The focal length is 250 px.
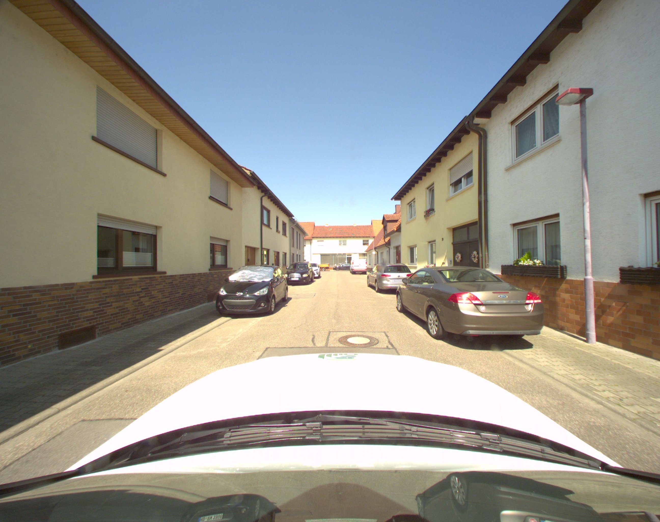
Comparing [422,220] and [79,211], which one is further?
[422,220]

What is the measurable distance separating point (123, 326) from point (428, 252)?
41.4 ft

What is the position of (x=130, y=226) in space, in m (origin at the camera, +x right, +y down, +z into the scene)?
(-5.08, -0.80, 6.14)

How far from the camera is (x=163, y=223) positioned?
23.2 feet

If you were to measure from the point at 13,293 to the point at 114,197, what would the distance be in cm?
257

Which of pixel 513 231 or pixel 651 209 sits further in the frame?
pixel 513 231

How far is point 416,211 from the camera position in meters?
14.7

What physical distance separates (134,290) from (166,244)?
163cm

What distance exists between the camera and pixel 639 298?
389 centimetres

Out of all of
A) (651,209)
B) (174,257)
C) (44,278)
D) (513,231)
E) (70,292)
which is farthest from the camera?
(174,257)

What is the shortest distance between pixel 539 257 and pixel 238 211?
12028 millimetres

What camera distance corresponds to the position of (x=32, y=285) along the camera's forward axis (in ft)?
13.1

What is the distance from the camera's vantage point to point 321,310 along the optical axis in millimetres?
7889

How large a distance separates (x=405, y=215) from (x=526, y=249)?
1112 centimetres

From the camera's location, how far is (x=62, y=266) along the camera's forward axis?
14.6 feet

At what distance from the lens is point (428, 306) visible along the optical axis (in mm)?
5393

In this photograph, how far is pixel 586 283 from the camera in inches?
178

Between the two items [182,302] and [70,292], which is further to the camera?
[182,302]

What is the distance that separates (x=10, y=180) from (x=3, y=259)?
118cm

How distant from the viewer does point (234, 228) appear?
1204 cm

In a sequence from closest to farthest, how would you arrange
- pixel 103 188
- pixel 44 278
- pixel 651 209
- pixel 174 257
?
pixel 651 209
pixel 44 278
pixel 103 188
pixel 174 257

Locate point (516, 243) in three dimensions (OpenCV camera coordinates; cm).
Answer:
(504, -45, 686)

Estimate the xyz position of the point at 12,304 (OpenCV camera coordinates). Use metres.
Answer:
(-4.88, 0.67, 3.74)
